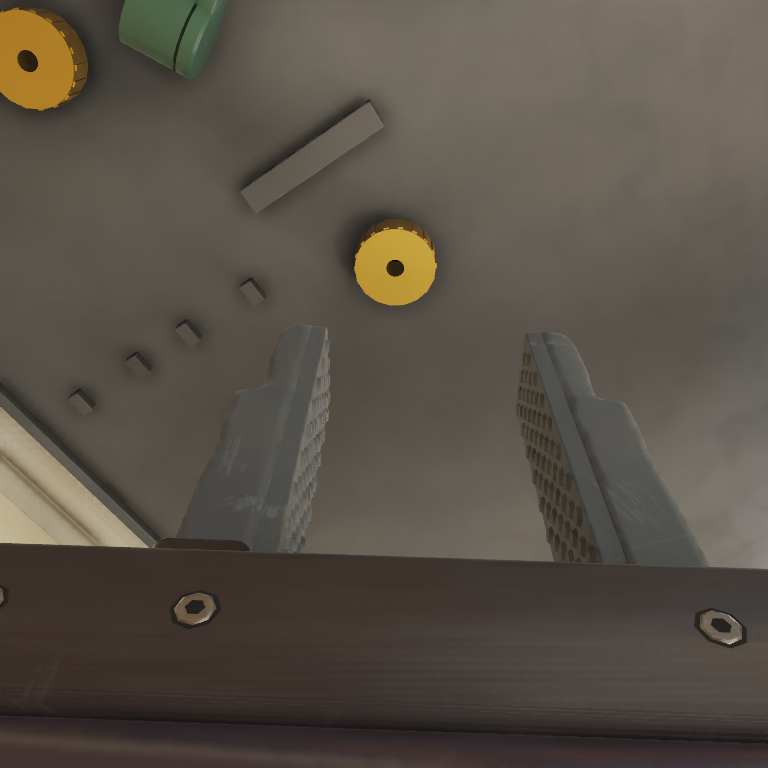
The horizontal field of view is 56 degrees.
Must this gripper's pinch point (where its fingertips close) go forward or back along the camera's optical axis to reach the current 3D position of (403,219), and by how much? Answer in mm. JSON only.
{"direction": "forward", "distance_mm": 115}

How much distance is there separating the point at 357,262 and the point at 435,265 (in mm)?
29

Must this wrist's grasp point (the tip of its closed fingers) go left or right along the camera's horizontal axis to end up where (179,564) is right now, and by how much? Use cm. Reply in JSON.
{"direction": "left", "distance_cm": 3.0}

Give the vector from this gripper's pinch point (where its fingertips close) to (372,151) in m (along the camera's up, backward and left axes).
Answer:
(0.082, -0.103, 0.013)

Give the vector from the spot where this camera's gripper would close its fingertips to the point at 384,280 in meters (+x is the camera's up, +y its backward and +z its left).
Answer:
(0.035, -0.111, 0.009)

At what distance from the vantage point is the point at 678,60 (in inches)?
9.80

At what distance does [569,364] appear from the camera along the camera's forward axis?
0.472 ft

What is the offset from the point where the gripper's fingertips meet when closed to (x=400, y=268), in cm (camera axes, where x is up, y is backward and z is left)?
(4.1, -11.6, 0.3)

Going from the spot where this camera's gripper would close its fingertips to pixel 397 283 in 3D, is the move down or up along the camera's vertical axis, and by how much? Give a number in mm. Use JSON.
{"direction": "up", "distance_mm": 34}

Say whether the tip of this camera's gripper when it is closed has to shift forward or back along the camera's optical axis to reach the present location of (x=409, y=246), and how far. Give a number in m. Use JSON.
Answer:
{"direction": "forward", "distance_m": 0.104}

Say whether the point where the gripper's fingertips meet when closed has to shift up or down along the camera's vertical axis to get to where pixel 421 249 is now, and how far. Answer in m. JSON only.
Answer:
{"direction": "up", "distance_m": 0.046}

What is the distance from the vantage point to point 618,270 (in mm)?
287

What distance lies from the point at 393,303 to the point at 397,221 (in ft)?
0.101

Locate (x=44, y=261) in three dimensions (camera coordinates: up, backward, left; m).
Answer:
(0.049, -0.291, 0.136)

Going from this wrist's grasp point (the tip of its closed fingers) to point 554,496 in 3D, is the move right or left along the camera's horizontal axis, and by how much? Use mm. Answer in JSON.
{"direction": "right", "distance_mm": 20}

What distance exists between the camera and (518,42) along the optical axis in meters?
0.247

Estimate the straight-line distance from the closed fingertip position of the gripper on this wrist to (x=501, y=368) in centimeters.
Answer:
15.2

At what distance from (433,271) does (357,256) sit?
0.029m

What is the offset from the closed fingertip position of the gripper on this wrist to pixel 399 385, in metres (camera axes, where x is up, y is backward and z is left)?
(-0.004, -0.151, 0.002)

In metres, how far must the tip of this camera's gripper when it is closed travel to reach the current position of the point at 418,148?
0.131
